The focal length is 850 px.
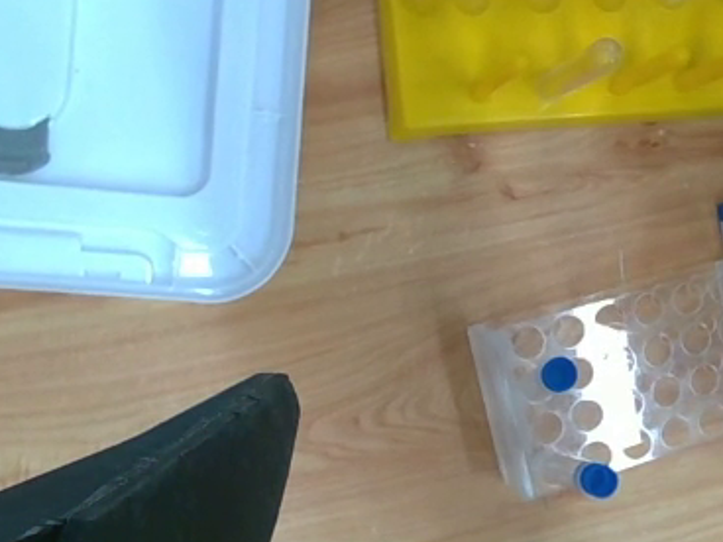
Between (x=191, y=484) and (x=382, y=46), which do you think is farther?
(x=382, y=46)

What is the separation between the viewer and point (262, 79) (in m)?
0.36

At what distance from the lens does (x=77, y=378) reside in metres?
0.37

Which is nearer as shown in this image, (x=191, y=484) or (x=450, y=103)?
(x=191, y=484)

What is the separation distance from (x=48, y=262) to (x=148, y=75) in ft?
0.28

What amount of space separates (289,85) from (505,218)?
0.11 meters

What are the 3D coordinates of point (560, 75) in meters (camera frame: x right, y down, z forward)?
(0.080, -0.079, 0.334)

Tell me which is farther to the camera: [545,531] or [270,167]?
[545,531]

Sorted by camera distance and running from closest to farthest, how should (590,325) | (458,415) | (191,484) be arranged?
(191,484)
(590,325)
(458,415)

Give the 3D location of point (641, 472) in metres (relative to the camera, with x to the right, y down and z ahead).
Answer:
(0.135, 0.098, 0.391)

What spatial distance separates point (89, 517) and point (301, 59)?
0.29 metres

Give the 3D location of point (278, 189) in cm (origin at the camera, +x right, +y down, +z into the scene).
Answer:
(-3.2, -3.3, 36.4)

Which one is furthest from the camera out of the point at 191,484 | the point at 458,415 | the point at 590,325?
the point at 458,415

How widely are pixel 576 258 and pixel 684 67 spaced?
0.10 metres

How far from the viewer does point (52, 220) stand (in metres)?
0.36

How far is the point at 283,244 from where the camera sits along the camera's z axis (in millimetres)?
365

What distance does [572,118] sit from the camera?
14.56 inches

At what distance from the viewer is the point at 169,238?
14.38 inches

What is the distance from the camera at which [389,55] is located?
36.9 centimetres

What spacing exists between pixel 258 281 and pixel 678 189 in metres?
0.20

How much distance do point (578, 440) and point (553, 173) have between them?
12.2 centimetres

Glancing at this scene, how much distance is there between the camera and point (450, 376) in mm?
382

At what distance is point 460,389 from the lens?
1.254 feet
